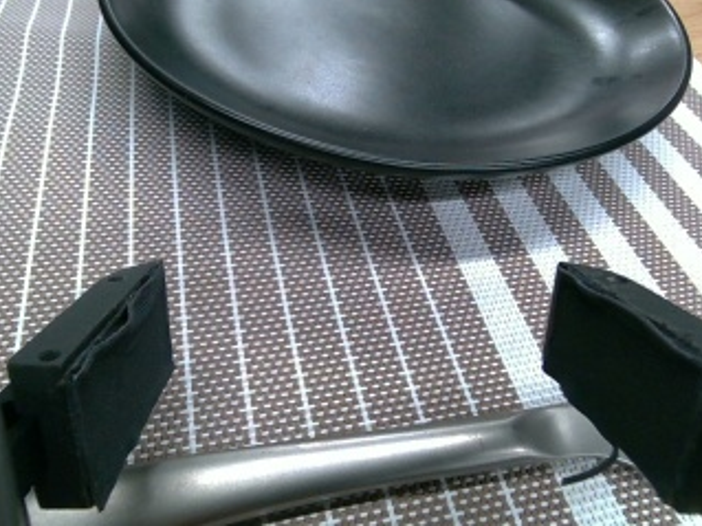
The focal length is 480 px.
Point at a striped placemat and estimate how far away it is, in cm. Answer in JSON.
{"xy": [359, 282], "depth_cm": 12.9}
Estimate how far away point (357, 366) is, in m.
0.115
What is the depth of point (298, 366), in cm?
11.4
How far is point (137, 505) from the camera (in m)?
0.081
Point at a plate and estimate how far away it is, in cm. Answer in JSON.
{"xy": [445, 86], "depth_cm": 17.3}
